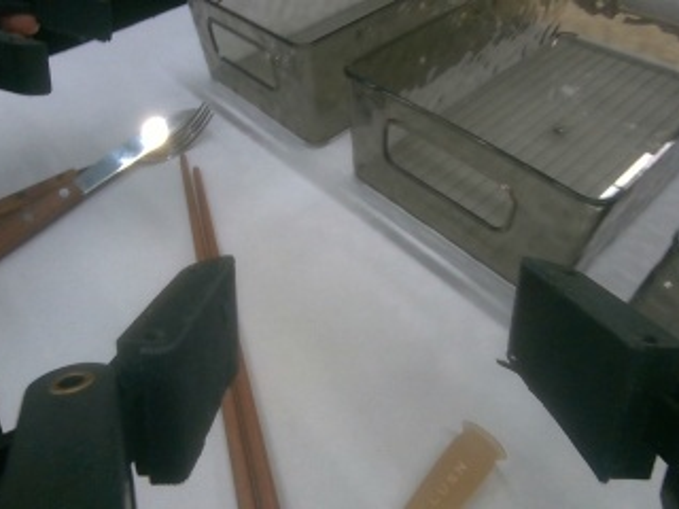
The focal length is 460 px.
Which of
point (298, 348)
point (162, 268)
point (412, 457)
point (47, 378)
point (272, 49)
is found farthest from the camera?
point (272, 49)

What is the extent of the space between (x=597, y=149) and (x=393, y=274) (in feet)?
0.566

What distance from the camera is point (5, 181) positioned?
1.083 ft

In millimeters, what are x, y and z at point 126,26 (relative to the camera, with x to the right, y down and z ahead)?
(-233, -250, 498)

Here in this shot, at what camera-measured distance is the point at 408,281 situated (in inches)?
10.07

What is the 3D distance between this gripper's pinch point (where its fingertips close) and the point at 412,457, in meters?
0.121

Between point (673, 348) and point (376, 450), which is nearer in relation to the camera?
point (673, 348)

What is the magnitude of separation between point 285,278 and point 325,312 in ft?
0.108

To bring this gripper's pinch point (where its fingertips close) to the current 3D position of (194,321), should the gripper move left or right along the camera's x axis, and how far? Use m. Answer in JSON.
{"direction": "left", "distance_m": 0.030}

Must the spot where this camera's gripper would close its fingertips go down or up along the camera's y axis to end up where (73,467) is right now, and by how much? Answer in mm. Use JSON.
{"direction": "down", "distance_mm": 17}

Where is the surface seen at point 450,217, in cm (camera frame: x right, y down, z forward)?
(6.1, -2.0, 25.4)

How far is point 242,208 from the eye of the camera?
299 mm

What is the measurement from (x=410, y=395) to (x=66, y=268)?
215 mm

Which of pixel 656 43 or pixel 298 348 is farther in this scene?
pixel 656 43

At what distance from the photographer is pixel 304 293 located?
255mm

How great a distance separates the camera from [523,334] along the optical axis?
96 millimetres

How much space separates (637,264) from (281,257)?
0.198 metres

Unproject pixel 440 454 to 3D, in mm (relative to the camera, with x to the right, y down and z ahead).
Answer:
(43, 87, 199)

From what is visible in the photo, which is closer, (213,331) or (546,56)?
(213,331)

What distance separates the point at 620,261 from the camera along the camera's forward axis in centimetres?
25.4

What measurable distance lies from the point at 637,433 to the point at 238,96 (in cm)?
37.0

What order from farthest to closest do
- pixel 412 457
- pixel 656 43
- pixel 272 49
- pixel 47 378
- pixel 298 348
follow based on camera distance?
1. pixel 656 43
2. pixel 272 49
3. pixel 298 348
4. pixel 412 457
5. pixel 47 378

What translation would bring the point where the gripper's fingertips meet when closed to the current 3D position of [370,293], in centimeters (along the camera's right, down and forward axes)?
(1.0, 1.5, 14.0)

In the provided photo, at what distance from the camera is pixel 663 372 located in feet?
0.222

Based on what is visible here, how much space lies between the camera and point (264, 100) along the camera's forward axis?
34.7 cm

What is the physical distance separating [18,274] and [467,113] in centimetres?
32.0

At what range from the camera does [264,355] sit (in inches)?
9.17
